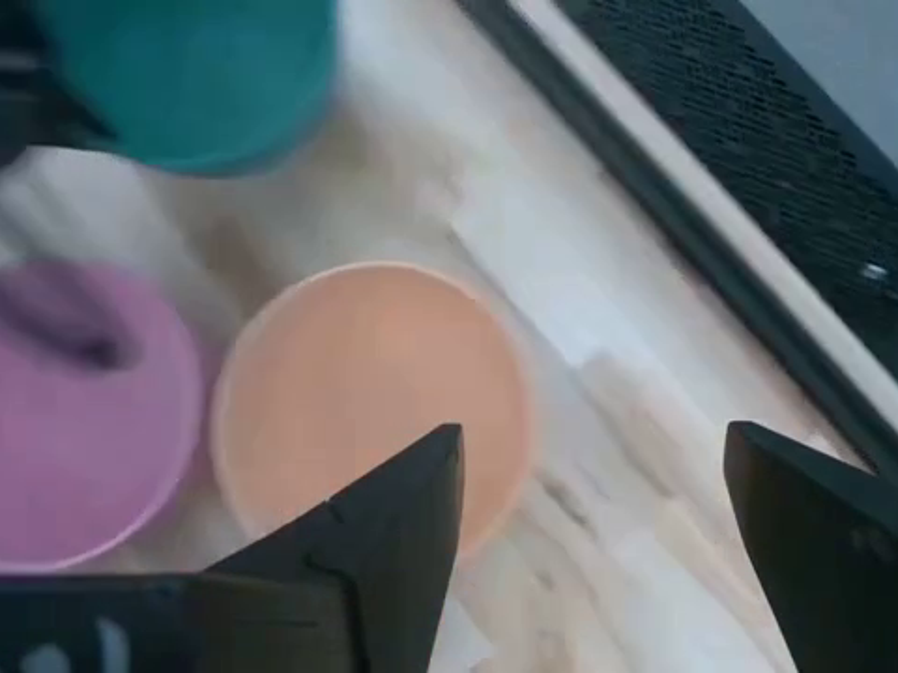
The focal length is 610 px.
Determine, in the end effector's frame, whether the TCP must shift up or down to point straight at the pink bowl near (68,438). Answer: You'd move down.
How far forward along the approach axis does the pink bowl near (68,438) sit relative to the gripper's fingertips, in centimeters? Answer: The pink bowl near (68,438) is 20.5 cm ahead.
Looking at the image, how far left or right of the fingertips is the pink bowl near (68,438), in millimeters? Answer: Maybe 279 mm to the left.
